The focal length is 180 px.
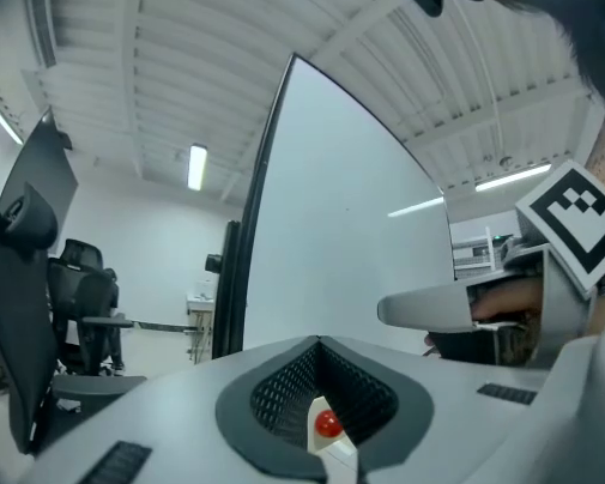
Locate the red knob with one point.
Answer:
(327, 423)

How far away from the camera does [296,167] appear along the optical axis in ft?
1.097

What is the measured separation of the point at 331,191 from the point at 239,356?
35.2cm

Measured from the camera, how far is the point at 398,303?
10.2cm

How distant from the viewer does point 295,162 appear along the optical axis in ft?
1.097

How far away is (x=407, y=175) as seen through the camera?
2.094 ft

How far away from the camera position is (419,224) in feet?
2.022

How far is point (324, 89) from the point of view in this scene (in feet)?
1.437

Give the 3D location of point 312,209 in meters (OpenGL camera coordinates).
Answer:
(0.018, 0.062, -0.338)

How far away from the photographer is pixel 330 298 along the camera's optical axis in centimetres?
32.7

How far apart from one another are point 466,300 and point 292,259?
0.813 feet

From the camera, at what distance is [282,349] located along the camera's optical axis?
0.088 metres

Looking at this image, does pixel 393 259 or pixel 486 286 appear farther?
pixel 393 259

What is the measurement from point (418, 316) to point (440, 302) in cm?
1.6

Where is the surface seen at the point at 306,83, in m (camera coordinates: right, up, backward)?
(-0.001, 0.429, -0.400)

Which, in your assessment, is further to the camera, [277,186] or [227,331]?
[277,186]

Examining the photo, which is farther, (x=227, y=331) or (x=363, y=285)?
(x=363, y=285)

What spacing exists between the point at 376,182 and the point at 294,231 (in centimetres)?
32.9
